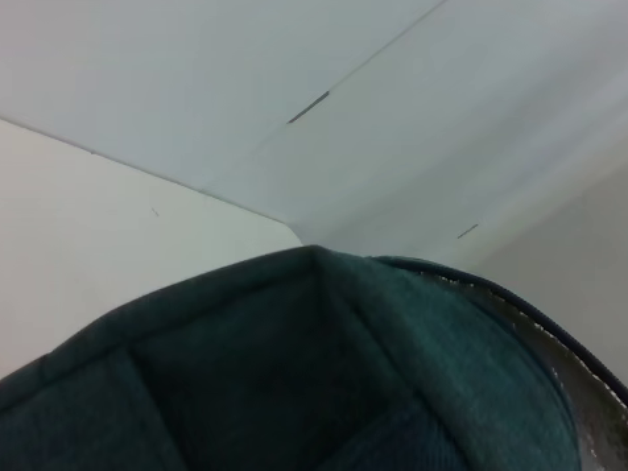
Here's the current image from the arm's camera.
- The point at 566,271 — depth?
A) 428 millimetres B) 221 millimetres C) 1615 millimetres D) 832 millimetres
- C) 1615 millimetres
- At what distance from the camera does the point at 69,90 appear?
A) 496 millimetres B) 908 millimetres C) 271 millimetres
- A) 496 millimetres
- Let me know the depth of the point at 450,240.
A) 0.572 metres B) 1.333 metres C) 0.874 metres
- B) 1.333 metres
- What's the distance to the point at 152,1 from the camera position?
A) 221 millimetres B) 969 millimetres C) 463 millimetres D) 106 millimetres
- C) 463 millimetres
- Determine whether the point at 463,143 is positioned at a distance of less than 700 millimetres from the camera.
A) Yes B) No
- B) No
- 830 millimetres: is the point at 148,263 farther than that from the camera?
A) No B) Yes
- A) No
